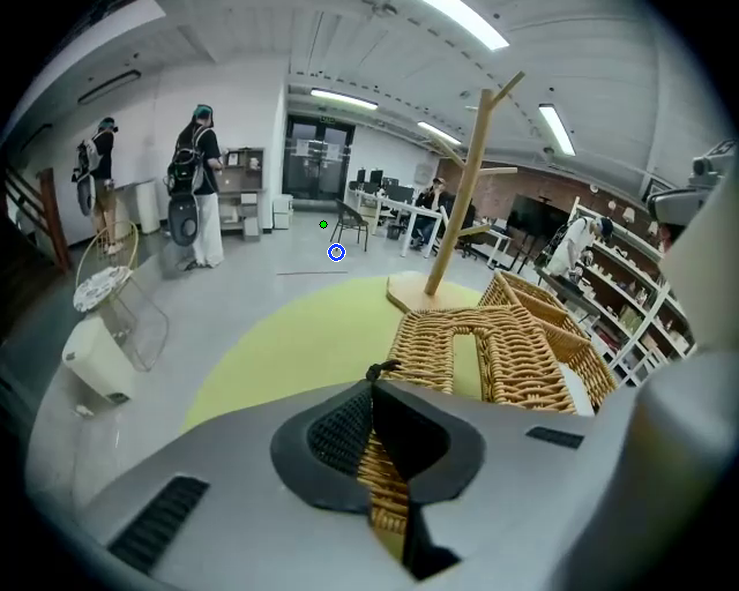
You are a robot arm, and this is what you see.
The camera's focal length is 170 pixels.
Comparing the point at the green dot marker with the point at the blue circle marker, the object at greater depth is the point at the green dot marker.
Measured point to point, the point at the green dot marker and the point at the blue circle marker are 152 centimeters apart.
